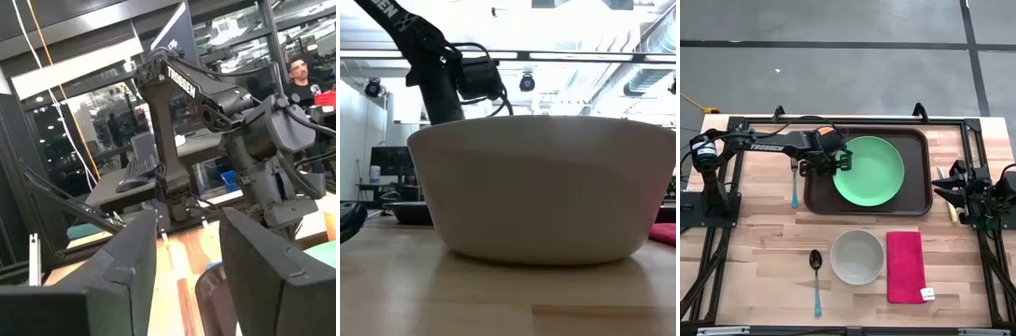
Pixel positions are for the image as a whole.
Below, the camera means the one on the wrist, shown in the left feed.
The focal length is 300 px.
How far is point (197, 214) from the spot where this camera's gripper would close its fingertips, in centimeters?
71.0

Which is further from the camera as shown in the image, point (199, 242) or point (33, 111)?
point (33, 111)

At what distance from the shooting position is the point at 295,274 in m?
0.06

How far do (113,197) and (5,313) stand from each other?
1.11 metres

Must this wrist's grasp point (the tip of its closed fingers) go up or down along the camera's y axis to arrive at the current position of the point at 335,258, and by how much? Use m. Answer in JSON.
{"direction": "down", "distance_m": 0.091}

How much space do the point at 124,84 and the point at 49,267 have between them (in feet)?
9.85

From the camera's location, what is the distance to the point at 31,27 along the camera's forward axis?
11.186 ft

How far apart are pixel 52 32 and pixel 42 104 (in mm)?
817

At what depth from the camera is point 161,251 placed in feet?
2.32

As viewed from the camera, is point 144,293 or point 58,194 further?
point 58,194

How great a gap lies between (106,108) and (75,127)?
0.43 metres

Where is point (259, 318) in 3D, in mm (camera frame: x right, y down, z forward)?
(22, 36, 72)

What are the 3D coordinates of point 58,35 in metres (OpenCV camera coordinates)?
(-1.248, -1.501, 3.388)

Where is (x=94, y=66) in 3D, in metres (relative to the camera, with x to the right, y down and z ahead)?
(-0.857, -1.181, 3.503)

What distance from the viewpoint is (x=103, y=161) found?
3.61 metres

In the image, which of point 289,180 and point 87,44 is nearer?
point 289,180

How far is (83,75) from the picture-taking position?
351.3 centimetres

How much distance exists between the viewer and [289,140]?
1.246ft

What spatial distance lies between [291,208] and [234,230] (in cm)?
31.3

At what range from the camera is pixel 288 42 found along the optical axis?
3.62 meters

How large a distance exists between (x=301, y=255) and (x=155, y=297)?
511mm

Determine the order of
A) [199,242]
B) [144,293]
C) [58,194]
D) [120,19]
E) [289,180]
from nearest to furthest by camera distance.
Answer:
1. [144,293]
2. [289,180]
3. [199,242]
4. [58,194]
5. [120,19]

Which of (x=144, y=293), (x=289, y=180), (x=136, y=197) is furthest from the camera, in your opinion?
(x=136, y=197)

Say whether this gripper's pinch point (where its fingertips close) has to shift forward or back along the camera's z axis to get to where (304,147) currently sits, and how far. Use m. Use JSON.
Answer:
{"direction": "forward", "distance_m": 0.276}

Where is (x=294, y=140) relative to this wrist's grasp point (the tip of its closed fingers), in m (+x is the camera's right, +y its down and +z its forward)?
(0.151, -0.053, 0.273)

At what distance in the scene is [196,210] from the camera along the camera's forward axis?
32.55 inches

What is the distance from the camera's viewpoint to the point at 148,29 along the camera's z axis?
3.46 metres
